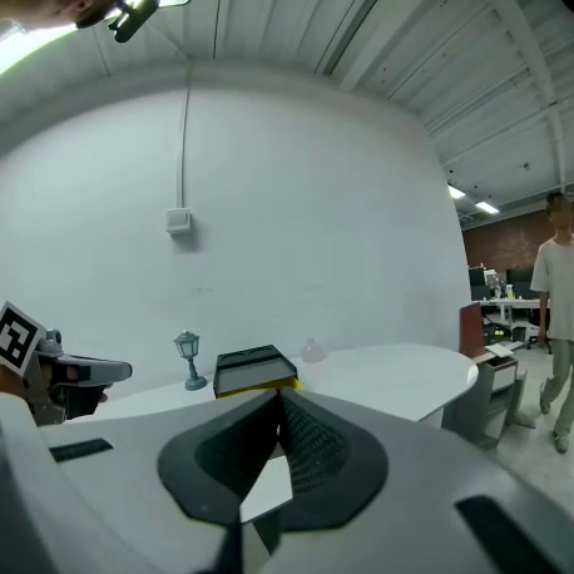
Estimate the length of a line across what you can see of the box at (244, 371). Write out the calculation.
Actual span: about 22.5 cm
Opposite edges: (213, 376), (293, 364)
Span in the image = sqrt((293 - 213)^2 + (376 - 364)^2) = 81 px
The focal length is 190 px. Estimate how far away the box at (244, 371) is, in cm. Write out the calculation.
Distance = focal length * actual span / span in the image = 190 * 22.5 / 81 = 52.8 cm
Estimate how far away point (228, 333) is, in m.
0.69
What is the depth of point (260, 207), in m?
0.73
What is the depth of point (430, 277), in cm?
102.5
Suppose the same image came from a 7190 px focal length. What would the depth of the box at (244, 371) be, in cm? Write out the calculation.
Distance = focal length * actual span / span in the image = 7190 * 22.5 / 81 = 1997.2 cm
